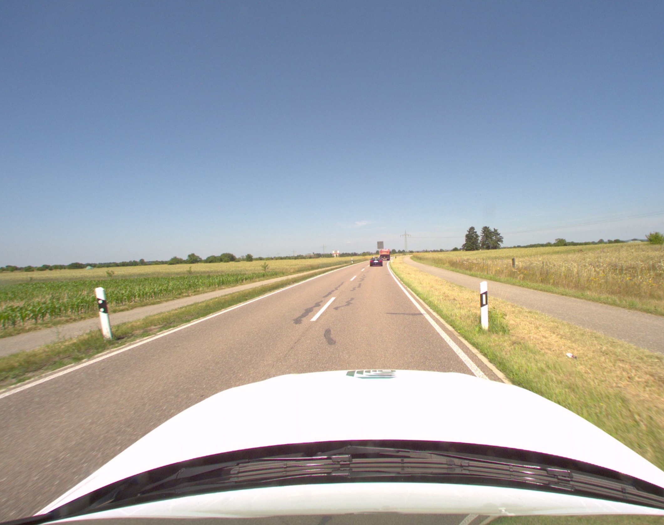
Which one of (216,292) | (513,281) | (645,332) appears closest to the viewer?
(645,332)

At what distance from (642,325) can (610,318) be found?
797mm

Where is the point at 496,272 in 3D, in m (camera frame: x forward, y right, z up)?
(21.43, 12.31, -0.72)

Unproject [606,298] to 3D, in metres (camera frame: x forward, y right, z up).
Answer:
(9.28, 9.27, -1.21)

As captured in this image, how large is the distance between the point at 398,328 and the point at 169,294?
15.9 m

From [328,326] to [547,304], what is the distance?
7949 millimetres

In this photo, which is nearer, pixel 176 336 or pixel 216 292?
pixel 176 336

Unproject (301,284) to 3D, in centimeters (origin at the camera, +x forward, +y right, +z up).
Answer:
(1693, -155, -120)

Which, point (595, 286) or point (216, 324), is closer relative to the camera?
point (216, 324)

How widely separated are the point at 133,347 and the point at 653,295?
560 inches

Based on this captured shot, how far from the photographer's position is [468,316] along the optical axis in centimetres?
686

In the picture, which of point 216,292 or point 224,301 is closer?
point 224,301

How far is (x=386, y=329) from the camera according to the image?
6.28 metres

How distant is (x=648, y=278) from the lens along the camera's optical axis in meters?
10.6

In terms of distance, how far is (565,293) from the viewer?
11.3 metres

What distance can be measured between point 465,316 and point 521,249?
5622cm

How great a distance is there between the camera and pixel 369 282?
17178mm

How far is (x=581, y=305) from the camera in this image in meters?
9.15

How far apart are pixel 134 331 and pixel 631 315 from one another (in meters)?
12.3

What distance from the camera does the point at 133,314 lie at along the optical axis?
12504mm

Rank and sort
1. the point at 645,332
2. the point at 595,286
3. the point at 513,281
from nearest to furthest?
1. the point at 645,332
2. the point at 595,286
3. the point at 513,281

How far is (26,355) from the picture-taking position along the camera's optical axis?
649cm

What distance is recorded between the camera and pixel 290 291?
13.9 meters
